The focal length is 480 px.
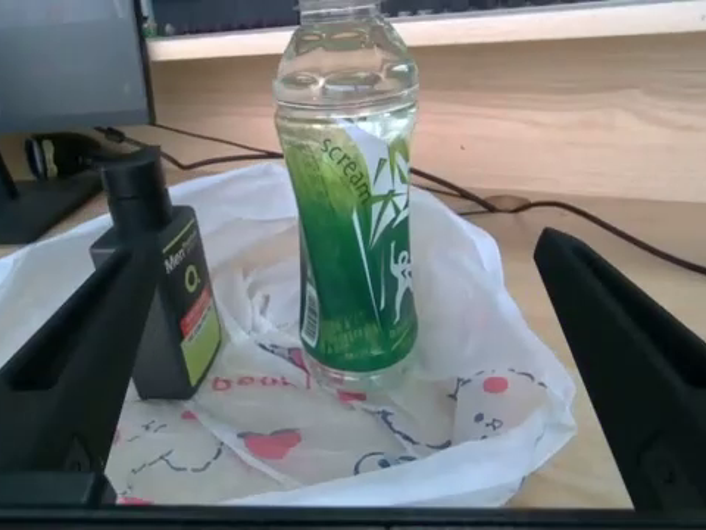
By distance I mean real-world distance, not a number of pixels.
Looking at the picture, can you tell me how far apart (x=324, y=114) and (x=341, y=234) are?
58 millimetres

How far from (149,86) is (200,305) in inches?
12.34

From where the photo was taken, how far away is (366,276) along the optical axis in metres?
0.25

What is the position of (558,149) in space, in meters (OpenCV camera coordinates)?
(0.207, -0.117, 0.507)

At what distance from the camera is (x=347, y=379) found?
0.28m

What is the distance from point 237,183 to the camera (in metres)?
0.34

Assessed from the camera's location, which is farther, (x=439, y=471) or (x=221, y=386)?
(x=221, y=386)

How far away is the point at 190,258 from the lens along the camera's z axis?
273mm

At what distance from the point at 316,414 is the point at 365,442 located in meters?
0.03

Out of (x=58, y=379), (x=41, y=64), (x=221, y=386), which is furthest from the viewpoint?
(x=41, y=64)

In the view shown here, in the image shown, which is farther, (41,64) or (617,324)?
(41,64)

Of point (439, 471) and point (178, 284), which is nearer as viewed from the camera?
point (439, 471)

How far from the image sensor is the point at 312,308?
27.0 cm

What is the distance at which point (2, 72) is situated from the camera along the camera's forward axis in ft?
1.56

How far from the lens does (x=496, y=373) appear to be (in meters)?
0.23

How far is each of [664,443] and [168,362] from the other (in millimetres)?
243

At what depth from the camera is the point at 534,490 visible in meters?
0.23

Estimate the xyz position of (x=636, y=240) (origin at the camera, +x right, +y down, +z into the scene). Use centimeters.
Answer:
(23.5, -2.0, 42.0)

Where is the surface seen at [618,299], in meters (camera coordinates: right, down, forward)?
(0.052, 0.007, 0.099)

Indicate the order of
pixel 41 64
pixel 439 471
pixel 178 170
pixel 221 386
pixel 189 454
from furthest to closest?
pixel 178 170 → pixel 41 64 → pixel 221 386 → pixel 189 454 → pixel 439 471

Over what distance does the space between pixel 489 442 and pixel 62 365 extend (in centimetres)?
16.4

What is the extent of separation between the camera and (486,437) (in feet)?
0.65

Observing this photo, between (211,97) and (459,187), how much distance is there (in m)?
0.32
